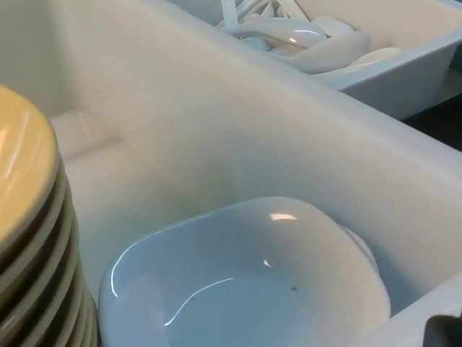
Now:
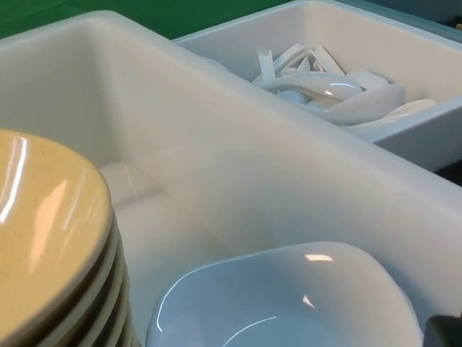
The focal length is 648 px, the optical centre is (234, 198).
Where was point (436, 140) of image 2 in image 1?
[401, 89]
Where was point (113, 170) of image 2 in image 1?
[68, 119]
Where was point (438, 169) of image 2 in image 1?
[405, 118]
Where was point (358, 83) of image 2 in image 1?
[323, 30]
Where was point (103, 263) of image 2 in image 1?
[49, 213]
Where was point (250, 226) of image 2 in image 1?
[211, 177]
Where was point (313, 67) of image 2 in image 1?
[277, 13]
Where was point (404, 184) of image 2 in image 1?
[369, 132]
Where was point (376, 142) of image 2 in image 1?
[342, 90]
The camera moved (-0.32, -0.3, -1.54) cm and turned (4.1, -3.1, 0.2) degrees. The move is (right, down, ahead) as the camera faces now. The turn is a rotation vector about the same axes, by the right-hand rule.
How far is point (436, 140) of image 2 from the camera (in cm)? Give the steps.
Same point in image 1: (401, 89)
Lens distortion: small
Corrected for the turn = (401, 89) rotated by (-4.1, 3.1, -0.2) degrees = (437, 134)
Disparity in y = 134 - 140 = -6 px, too small to triangulate
Depth by eye ≈ 50.9 cm
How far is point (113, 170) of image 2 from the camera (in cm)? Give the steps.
Same point in image 1: (68, 119)
Lens distortion: small
Corrected for the turn = (68, 119) rotated by (-4.1, 3.1, -0.2) degrees = (106, 167)
Disparity in x = 106 - 113 = -7 px, too small to triangulate
Depth by eye ≈ 63.8 cm
